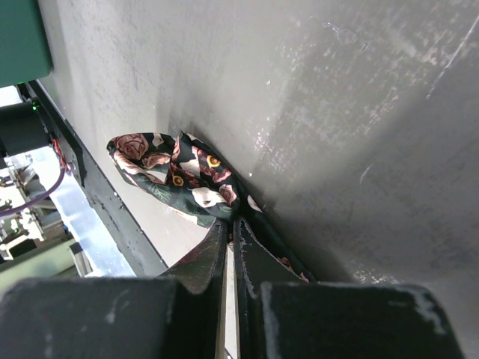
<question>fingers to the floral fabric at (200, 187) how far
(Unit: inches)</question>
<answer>~1.0 in</answer>
